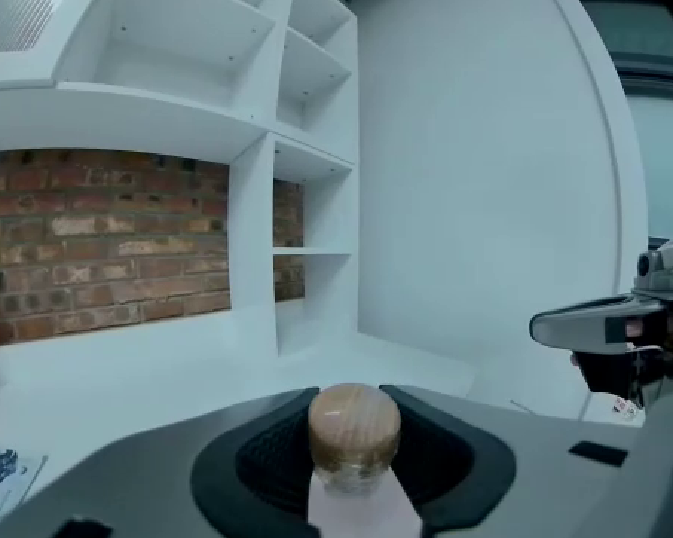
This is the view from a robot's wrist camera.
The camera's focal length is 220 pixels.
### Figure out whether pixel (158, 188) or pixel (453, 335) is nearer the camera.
pixel (158, 188)

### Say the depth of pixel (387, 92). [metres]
0.871

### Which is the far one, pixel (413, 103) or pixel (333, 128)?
pixel (413, 103)

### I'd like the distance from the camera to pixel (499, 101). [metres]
0.566

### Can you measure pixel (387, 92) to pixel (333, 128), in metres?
0.474

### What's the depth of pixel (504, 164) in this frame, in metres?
0.595

